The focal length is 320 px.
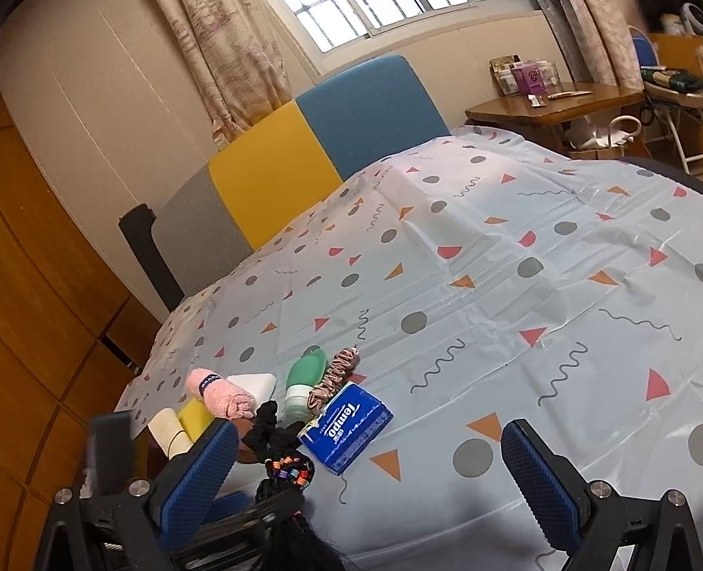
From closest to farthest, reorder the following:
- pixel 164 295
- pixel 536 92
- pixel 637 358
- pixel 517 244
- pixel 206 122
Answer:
1. pixel 637 358
2. pixel 517 244
3. pixel 536 92
4. pixel 206 122
5. pixel 164 295

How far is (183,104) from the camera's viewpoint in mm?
1026

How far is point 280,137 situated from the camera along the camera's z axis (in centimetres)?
92.5

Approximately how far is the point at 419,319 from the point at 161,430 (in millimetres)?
356

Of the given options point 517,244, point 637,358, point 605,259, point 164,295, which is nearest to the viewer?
point 637,358

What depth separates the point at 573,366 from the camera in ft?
0.648

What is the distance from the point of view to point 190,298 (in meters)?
0.969

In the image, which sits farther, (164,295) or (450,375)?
(164,295)

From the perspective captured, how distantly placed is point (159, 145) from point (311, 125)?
0.741 m

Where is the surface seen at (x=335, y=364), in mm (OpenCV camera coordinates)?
(-17, 79, 310)

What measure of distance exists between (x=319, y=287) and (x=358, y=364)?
8.36 inches

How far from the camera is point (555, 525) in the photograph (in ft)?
0.169

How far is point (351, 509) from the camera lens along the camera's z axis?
7.96 inches

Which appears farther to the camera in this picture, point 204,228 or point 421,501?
point 204,228

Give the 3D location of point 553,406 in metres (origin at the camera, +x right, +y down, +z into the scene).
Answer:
(0.148, 0.084, 0.184)

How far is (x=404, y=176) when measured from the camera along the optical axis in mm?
588

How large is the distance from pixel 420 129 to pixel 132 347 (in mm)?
1538

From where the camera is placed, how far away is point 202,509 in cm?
6.9

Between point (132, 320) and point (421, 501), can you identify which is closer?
point (421, 501)

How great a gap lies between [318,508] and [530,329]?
24.4cm

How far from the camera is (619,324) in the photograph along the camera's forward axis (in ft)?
0.640

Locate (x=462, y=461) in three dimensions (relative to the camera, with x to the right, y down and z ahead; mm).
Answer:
(80, 126, 192)

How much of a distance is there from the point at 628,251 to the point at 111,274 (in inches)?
76.04
